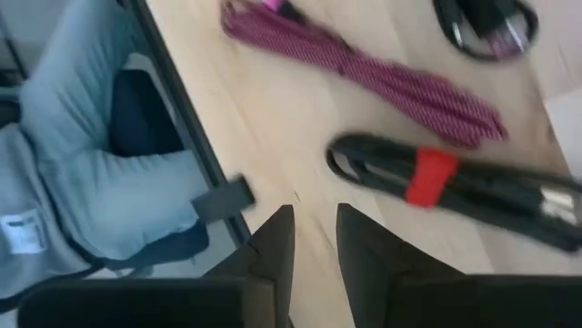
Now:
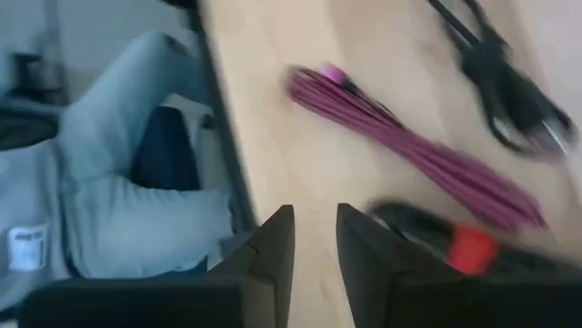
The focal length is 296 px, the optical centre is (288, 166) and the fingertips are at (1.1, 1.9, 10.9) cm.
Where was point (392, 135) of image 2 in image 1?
[343, 61]
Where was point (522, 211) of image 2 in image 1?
[484, 125]
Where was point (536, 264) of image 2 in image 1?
[498, 177]
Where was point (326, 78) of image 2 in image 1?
[264, 7]
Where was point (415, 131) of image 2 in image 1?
[367, 52]
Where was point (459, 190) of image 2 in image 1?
[418, 112]
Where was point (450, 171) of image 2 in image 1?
[407, 93]
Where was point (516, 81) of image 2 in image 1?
out of view
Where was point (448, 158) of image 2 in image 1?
[404, 78]
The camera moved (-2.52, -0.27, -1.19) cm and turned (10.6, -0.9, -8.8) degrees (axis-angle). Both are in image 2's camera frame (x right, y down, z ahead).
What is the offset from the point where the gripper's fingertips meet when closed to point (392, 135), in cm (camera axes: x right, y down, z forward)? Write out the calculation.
Same point in image 1: (343, 61)
Lens distortion: small
With the camera's turn undone = (343, 61) rotated by (-10.6, 0.9, 8.8) degrees = (356, 128)
Parallax in x = 356 - 392 = -36 px
Pixels from centre = 356 - 288 = 68 px
Depth = (focal length × move right - pixels from centre × move ahead) / parallax = (296 × (-2.52) - 68 × (-1.19)) / (-36) = (-745.92 - (-80.92)) / (-36) = -665 / (-36) = 18.5 cm
Right of the camera = (x - centre x) × depth / focal length = (392 - 288) × 18.5 / 296 = 6.5 cm
Down from the camera = (y - centre y) × depth / focal length = (135 - 166) × 18.5 / 296 = -1.9 cm
Offset = (right, down, depth) - fingertips = (6.5, -1.9, 18.5) - (1.1, 1.9, 10.9) = (5.4, -3.8, 7.6) cm
Is that point where the fingertips would close? no
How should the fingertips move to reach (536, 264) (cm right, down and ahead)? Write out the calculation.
Same point in image 1: (498, 177)
Lens distortion: small
With the camera's turn undone = (498, 177) rotated by (-10.6, 0.9, 8.8) degrees = (504, 267)
Parallax in x = 504 - 536 = -32 px
Pixels from centre = 504 - 288 = 216 px
Depth = (focal length × move right - pixels from centre × move ahead) / parallax = (296 × (-2.52) - 216 × (-1.19)) / (-32) = (-745.92 - (-257.04)) / (-32) = -488.88 / (-32) = 15.3 cm
Right of the camera ≈ 13.1 cm
Down from the camera ≈ 5.2 cm
Offset = (right, down, depth) - fingertips = (13.1, 5.2, 15.3) - (1.1, 1.9, 10.9) = (12.0, 3.3, 4.4) cm
Is that point where the fingertips would close? no
